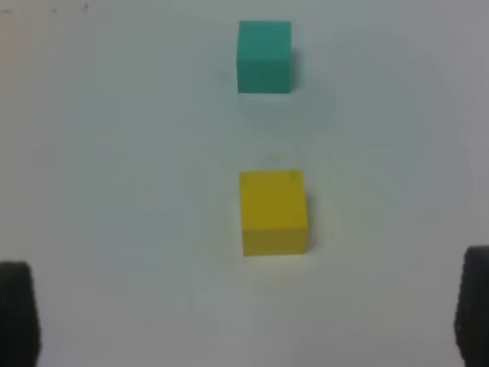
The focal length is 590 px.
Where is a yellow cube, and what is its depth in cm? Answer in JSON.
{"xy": [273, 210], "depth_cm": 35.5}
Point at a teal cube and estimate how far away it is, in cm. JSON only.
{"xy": [265, 56], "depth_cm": 43.1}
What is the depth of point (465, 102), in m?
0.441
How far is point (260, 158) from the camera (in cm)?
42.0
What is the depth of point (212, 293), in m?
0.359
